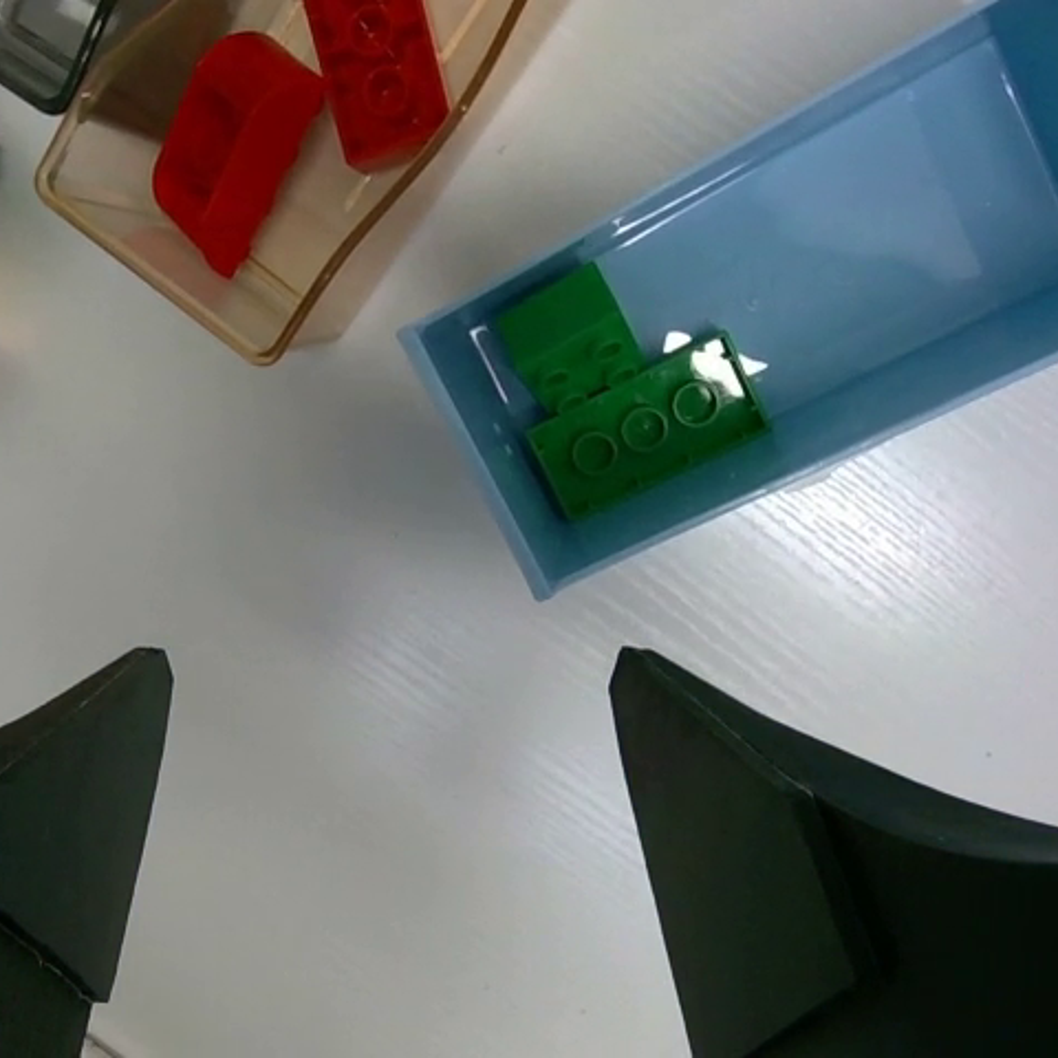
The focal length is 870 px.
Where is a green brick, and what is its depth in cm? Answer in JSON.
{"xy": [682, 413], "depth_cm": 25.5}
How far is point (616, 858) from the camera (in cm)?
30.6
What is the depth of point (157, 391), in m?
0.299
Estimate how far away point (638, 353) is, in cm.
24.5
